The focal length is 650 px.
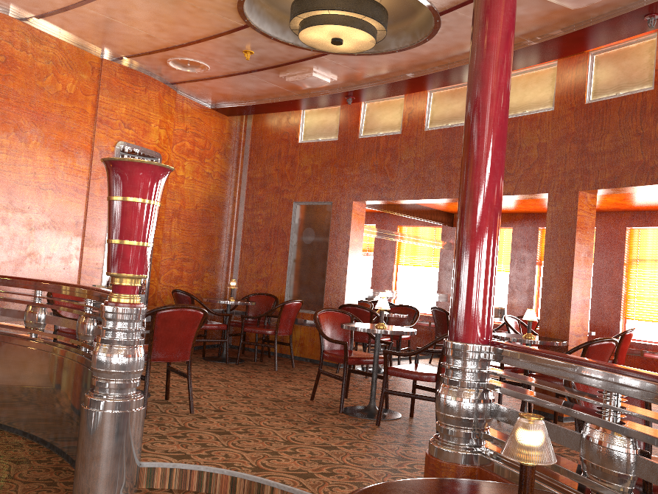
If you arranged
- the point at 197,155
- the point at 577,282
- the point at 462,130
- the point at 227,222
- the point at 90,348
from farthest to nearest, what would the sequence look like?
1. the point at 227,222
2. the point at 197,155
3. the point at 462,130
4. the point at 577,282
5. the point at 90,348

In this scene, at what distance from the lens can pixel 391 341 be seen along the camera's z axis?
7.73 m

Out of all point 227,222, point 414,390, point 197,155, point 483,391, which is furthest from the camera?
point 227,222

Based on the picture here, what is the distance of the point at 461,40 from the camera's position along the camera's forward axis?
5.58m

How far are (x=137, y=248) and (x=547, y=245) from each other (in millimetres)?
3980

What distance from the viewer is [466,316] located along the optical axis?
300 cm

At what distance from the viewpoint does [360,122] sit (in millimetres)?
8111

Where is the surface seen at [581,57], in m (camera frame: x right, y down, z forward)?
(2.30, -1.73, 5.93)

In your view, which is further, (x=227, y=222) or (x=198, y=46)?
(x=227, y=222)

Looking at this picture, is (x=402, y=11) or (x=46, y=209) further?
(x=46, y=209)

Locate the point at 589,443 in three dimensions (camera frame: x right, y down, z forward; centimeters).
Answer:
(94, 71, 235)

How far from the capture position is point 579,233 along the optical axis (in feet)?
19.1

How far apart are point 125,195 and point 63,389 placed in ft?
7.35

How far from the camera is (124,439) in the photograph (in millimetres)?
3402

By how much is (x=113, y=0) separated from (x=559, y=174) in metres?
4.17

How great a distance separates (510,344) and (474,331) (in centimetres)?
18

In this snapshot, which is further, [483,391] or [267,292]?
[267,292]

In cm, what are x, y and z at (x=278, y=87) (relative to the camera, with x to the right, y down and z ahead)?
(-58, -182, 748)

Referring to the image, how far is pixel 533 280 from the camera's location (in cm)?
923

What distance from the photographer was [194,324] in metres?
4.83

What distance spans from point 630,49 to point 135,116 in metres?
4.96

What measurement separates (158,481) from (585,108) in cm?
468

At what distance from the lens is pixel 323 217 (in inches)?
331
